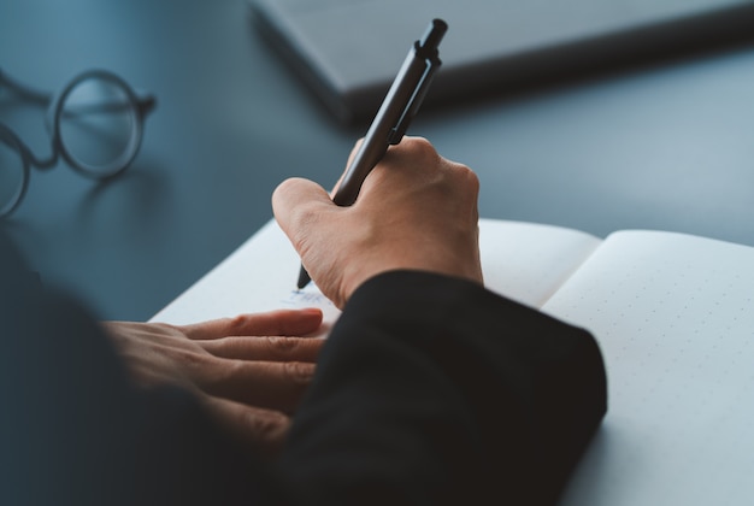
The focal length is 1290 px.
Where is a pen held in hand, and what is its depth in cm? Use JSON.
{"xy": [390, 116], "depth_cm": 55.4}
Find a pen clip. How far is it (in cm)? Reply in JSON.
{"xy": [414, 100], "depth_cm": 55.0}
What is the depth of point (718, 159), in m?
0.792
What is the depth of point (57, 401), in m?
0.361
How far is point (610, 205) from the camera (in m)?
0.771
